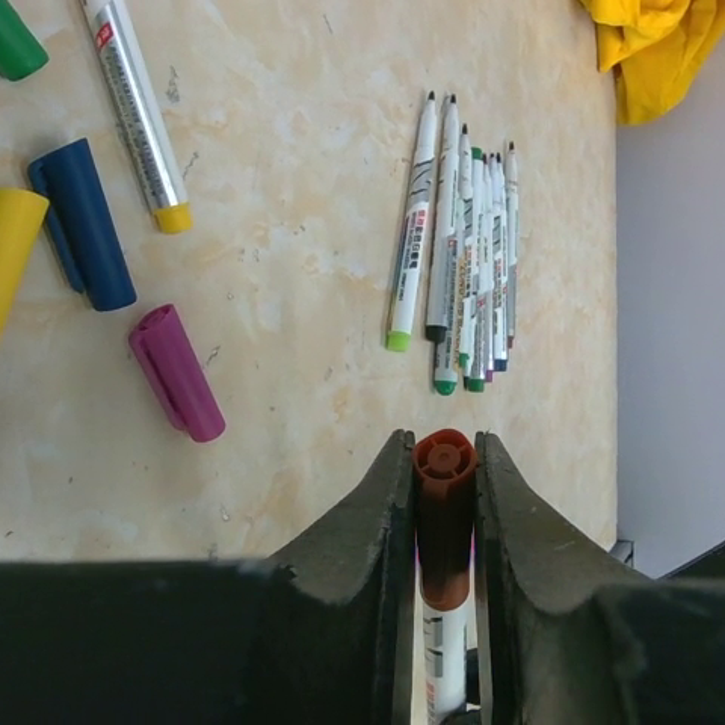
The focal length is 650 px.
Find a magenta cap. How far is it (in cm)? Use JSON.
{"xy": [156, 339], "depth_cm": 17.9}
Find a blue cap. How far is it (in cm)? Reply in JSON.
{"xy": [64, 169], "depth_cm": 15.5}
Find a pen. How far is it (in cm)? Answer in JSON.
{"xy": [423, 151], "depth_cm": 31.9}
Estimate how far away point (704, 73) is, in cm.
74.0
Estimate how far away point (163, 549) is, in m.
0.19
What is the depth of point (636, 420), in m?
0.79
